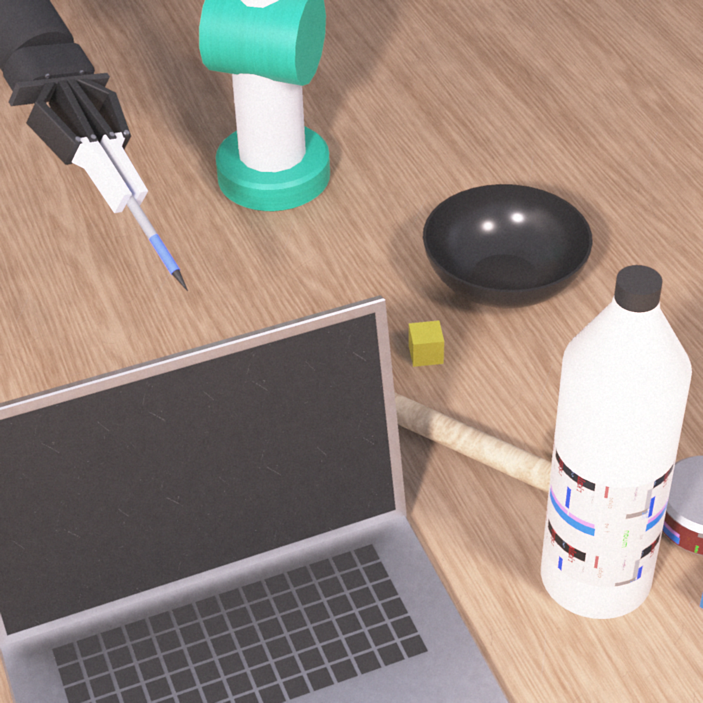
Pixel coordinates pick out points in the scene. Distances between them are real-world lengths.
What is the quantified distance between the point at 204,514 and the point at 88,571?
0.097 m

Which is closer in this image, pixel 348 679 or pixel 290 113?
pixel 348 679

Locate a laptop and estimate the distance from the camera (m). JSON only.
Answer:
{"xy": [226, 532], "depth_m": 1.171}

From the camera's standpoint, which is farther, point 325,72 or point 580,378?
point 325,72

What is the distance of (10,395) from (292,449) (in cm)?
33.3

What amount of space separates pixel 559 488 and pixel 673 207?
0.526 metres

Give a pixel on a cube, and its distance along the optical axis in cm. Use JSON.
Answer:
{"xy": [426, 343], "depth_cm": 135.3}

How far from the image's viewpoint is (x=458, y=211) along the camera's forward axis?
1.474 m

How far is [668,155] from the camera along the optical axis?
1.593 meters

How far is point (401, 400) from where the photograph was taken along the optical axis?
130.6cm

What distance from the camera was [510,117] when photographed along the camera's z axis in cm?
165.0

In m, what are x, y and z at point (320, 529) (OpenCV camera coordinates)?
(-0.025, 0.143, 1.204)

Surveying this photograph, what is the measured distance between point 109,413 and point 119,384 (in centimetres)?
2.4

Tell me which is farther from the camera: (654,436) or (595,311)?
(595,311)

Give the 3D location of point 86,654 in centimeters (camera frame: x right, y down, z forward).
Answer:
(-20.0, 23.0, 113.7)

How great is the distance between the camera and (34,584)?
112.8 cm

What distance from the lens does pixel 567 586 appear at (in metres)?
1.155

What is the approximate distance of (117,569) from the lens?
3.772 feet

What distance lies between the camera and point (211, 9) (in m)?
1.422
